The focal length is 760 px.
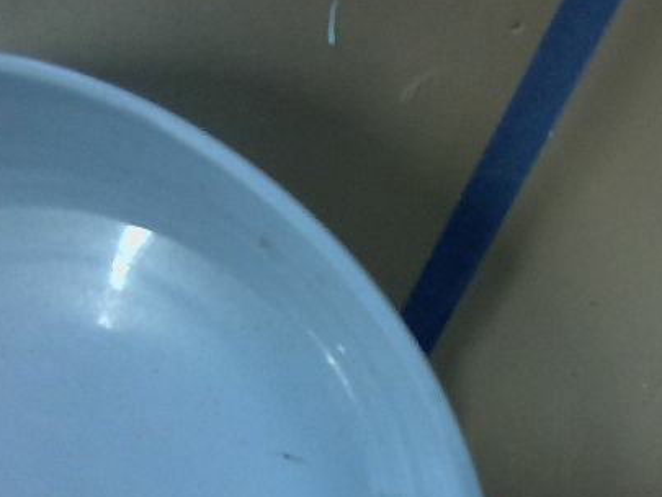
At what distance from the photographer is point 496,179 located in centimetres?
15.2

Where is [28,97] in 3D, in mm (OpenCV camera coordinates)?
(-58, -29, 155)

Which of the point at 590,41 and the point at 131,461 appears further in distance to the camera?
the point at 131,461

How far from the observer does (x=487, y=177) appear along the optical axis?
0.153 m

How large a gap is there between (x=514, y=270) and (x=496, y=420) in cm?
3.4

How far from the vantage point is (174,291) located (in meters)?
0.167

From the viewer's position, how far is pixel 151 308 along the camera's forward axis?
0.169 meters

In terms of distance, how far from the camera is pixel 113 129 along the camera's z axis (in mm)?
154

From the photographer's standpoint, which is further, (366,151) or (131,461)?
(131,461)

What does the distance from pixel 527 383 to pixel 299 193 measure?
63 millimetres

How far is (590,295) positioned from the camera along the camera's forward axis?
0.504 ft

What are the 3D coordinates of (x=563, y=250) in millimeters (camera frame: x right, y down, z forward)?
(48, 0, 153)

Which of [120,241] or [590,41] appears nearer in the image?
[590,41]

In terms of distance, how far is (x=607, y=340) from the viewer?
0.508 feet

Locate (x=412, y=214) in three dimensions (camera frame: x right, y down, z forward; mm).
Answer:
(17, -7, 158)

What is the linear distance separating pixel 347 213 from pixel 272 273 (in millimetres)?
20

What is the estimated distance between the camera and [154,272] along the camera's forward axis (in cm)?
16.7

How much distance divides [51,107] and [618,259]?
0.116 metres

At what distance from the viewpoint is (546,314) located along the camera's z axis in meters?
0.156

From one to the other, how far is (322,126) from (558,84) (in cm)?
4.7

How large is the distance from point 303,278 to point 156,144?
38 mm
